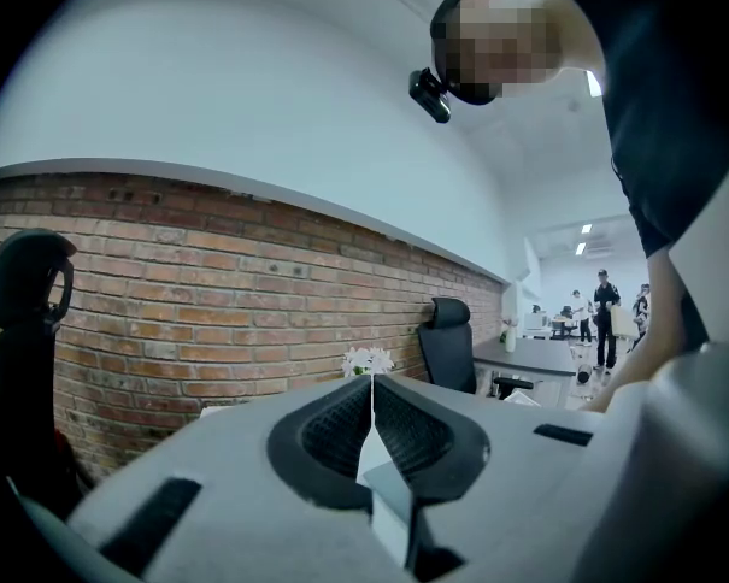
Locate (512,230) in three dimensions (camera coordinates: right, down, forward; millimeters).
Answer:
(2072, -848, 2025)

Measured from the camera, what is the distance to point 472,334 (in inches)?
58.14

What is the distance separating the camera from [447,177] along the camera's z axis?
3.592ft

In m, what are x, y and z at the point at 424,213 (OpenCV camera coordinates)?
(0.320, -0.415, 0.889)

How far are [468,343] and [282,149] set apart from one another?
139.3cm

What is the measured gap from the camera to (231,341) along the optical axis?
19.83 inches

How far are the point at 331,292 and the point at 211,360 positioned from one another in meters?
0.492

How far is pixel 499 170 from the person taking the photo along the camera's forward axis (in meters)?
2.065

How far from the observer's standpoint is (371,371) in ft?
1.891

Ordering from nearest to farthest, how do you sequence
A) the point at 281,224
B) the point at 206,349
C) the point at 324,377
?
the point at 206,349 → the point at 281,224 → the point at 324,377

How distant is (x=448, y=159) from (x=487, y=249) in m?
0.870

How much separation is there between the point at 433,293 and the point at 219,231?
113.6 centimetres

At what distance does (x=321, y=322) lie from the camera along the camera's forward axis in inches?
27.09

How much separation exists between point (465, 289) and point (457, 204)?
708mm

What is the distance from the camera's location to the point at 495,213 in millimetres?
1787

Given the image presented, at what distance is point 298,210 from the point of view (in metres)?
0.648

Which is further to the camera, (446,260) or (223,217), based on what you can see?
(446,260)

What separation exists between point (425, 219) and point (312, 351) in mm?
834

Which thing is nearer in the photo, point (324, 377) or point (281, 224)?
point (281, 224)

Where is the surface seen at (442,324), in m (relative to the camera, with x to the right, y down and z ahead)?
(0.440, 0.189, 0.962)

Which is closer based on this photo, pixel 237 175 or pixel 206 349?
pixel 237 175

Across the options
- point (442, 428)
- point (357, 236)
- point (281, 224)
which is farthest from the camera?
point (357, 236)

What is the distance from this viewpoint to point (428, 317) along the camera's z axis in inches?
42.60
